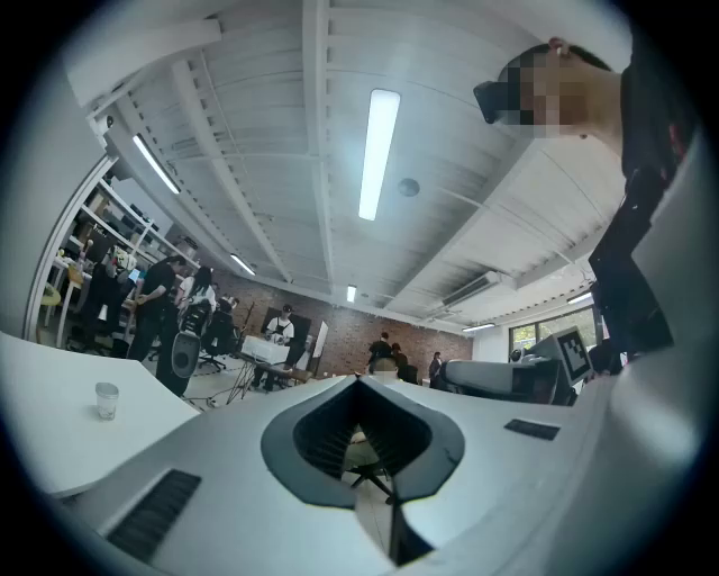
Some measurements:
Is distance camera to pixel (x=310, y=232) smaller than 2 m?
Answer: No
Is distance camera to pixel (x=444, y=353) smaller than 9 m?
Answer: Yes
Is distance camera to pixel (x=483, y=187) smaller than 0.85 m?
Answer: No
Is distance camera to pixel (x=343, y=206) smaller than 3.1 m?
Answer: Yes
